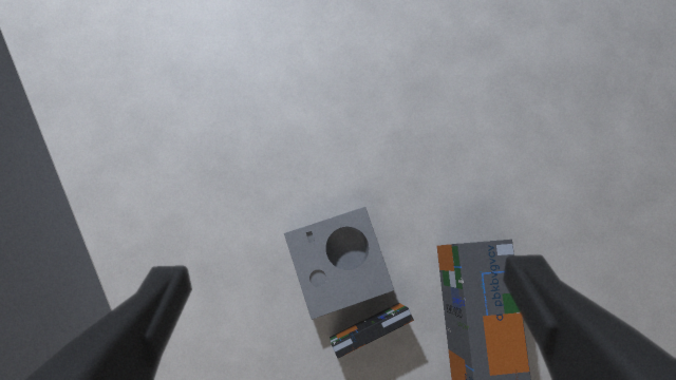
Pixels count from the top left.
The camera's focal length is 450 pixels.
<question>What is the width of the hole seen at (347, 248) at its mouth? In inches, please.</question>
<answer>1.8 in</answer>
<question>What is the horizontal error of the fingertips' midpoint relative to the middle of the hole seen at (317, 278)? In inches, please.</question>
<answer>0.6 in</answer>
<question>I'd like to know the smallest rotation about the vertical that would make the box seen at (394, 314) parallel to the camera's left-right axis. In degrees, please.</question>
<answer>25°</answer>
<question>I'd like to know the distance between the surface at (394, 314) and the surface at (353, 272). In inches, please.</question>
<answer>2.3 in</answer>
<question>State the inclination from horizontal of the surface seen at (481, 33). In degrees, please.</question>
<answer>0°</answer>
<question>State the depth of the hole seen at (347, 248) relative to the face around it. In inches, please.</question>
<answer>1.1 in</answer>
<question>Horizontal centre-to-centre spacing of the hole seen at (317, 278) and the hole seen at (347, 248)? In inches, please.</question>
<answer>1.7 in</answer>
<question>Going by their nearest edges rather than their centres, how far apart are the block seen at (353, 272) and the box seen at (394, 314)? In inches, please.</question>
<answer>0.7 in</answer>
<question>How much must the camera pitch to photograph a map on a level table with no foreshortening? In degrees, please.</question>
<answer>9°</answer>
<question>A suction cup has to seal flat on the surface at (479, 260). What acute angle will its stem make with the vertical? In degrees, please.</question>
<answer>0°</answer>
